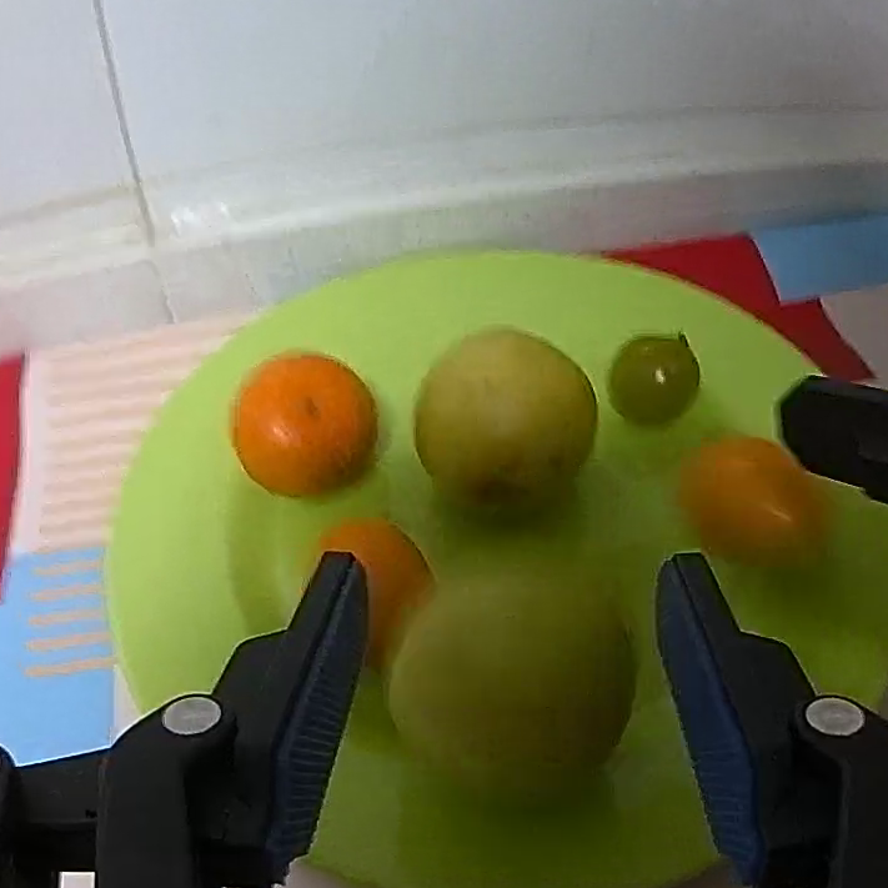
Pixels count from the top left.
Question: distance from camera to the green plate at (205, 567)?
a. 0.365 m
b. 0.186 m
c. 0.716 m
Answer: b

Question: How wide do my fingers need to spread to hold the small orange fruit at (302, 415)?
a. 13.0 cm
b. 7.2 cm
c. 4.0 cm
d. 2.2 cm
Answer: c

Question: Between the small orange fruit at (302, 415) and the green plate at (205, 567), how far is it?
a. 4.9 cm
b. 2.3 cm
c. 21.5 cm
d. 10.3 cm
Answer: a

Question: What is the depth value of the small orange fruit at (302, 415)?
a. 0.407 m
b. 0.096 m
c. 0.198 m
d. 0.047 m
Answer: c

